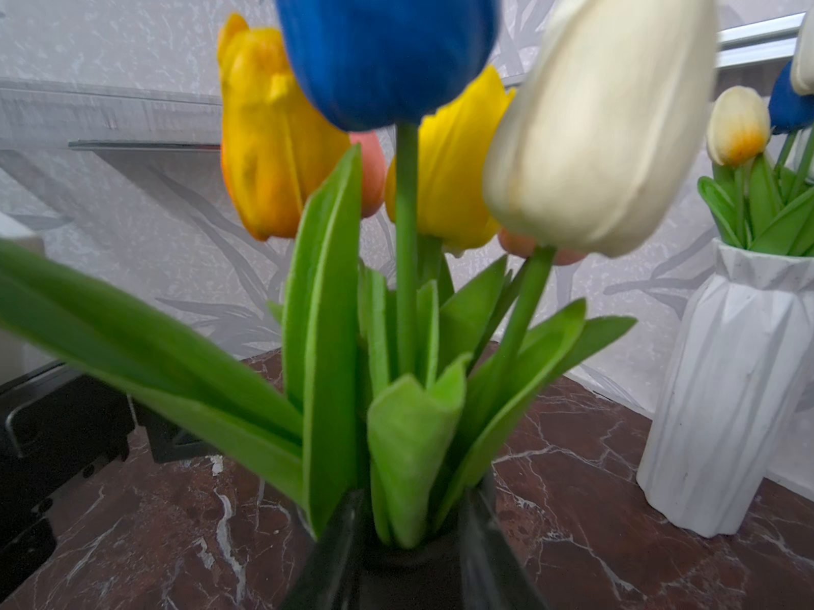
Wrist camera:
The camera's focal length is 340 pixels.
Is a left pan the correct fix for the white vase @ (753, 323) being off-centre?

no

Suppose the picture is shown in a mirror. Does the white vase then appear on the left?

yes

